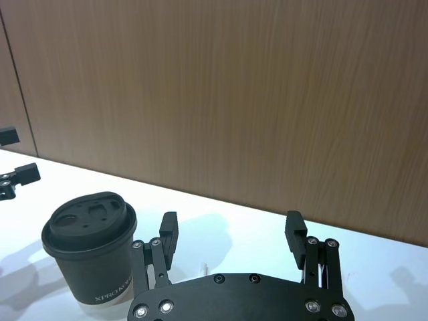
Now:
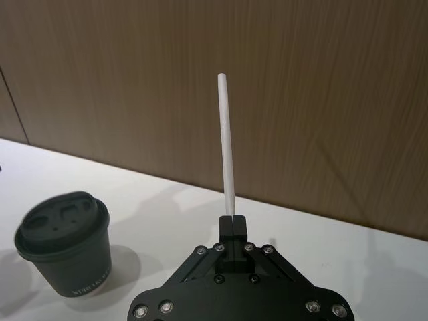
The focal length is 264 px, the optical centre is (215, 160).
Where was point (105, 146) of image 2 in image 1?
[118, 157]
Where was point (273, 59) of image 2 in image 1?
[297, 72]
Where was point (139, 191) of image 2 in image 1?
[153, 202]
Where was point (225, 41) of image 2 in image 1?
[250, 53]
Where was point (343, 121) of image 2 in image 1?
[364, 131]
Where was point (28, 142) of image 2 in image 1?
[37, 155]
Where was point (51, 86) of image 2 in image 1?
[69, 96]
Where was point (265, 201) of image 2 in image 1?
[281, 214]
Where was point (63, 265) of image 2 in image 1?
[91, 264]
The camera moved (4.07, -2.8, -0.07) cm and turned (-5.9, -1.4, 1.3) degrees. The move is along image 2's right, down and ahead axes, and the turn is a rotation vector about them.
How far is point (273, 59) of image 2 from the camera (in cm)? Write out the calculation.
Match in image 1: (297, 72)
Lens distortion: small
Corrected for the turn = (297, 72) rotated by (5.9, 1.4, -1.3) degrees = (305, 38)
Shift in x = 305 − 273 = 32 px
Pixels from centre = 305 − 215 = 90 px
Depth = (focal length × move right − pixels from centre × move ahead) / shift = (264 × 4.07 − 90 × (-0.07)) / 32 = (1074.48 − (-6.3)) / 32 = 1080.78 / 32 = 33.8 cm
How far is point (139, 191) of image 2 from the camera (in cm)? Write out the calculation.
Match in image 1: (153, 202)
Lens distortion: small
Corrected for the turn = (153, 202) rotated by (5.9, 1.4, -1.3) degrees = (161, 176)
Shift in x = 161 − 139 = 22 px
Pixels from centre = 161 − 215 = -54 px
Depth = (focal length × move right − pixels from centre × move ahead) / shift = (264 × 4.07 − (-54) × (-0.07)) / 22 = (1074.48 − 3.78) / 22 = 1070.7 / 22 = 48.7 cm
